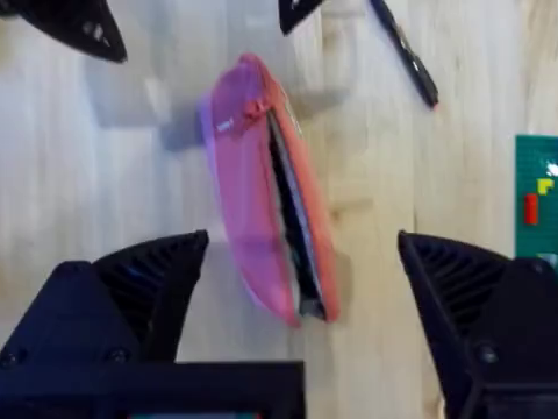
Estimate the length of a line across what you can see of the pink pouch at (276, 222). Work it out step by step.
Physical size ≈ 20.3 cm
Edge pixels: (236, 66), (300, 313)
Size in the image = sqrt((300 - 236)^2 + (313 - 66)^2) = 255 px
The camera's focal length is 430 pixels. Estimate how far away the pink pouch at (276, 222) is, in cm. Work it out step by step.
Depth = focal length * physical size / size in the image = 430 * 20.3 / 255 = 34.2 cm
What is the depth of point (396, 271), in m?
0.43
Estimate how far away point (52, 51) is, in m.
0.36
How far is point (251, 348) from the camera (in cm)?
39.4
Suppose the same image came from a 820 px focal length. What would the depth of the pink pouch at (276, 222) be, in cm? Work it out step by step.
Depth = focal length * physical size / size in the image = 820 * 20.3 / 255 = 65.3 cm
